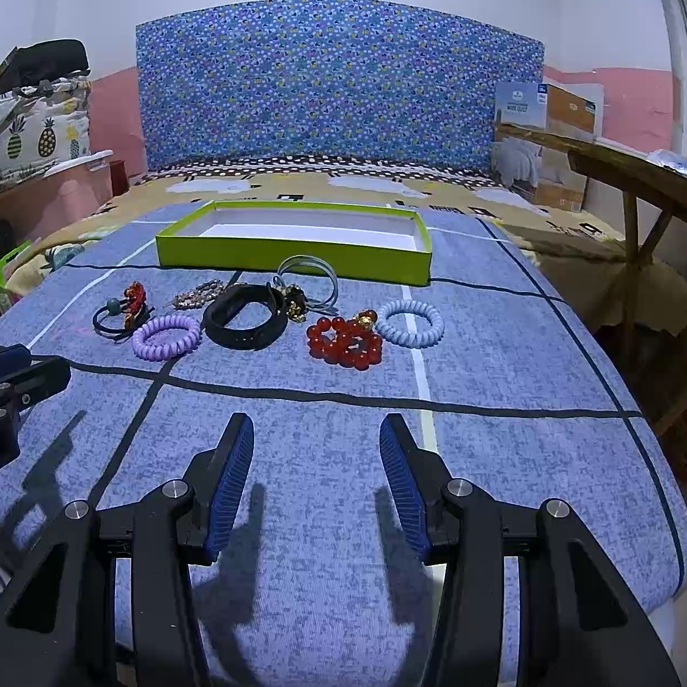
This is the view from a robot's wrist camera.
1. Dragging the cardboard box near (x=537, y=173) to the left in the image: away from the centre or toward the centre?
toward the centre
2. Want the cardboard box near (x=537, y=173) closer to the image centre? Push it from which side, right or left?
right
